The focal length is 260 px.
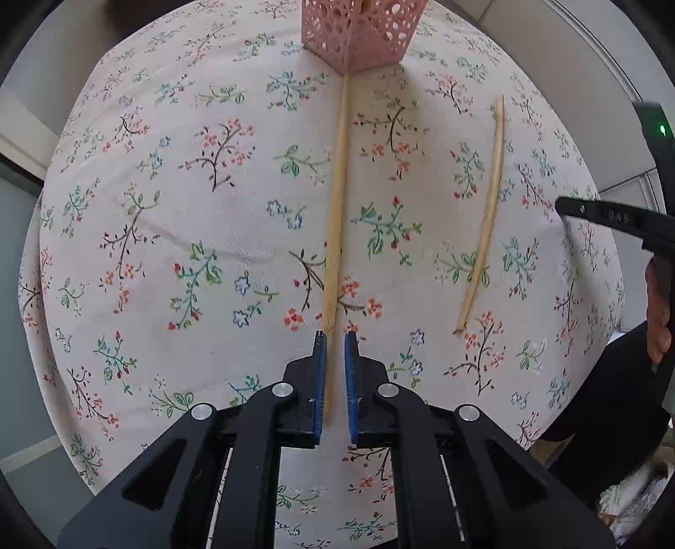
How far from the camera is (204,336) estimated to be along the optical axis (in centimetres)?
13.1

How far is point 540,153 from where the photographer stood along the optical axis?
0.187 metres

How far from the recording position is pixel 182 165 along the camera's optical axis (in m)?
0.141

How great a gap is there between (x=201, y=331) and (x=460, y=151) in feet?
0.712

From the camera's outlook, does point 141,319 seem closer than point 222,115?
Yes

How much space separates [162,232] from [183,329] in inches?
2.42

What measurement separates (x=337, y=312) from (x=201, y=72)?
0.232 metres

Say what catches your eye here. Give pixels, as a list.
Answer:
- pink perforated holder (359,33)

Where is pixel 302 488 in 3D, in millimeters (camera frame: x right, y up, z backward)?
(-23, -138, -126)

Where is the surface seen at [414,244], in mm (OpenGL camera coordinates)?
(47, 19, -154)

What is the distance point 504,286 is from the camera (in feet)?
0.525

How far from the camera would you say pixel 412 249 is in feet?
0.502

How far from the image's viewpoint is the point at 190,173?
0.141 m

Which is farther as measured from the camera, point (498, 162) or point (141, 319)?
point (498, 162)

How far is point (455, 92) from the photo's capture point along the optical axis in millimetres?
179

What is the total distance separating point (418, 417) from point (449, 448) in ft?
0.055

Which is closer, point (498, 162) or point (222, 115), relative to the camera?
point (222, 115)

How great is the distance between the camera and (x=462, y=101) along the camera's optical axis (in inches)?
7.01
